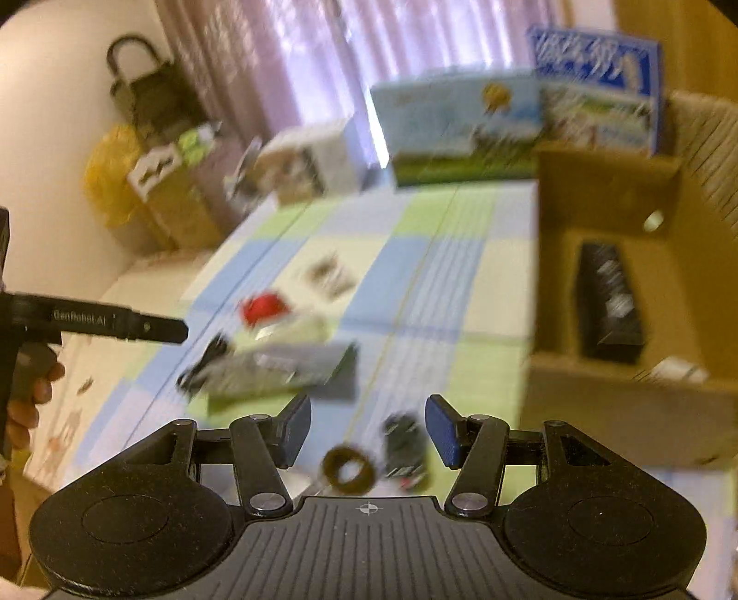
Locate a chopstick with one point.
no chopstick in this image
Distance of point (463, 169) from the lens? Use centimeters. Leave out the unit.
54.0
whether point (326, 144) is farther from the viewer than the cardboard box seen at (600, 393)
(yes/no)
yes
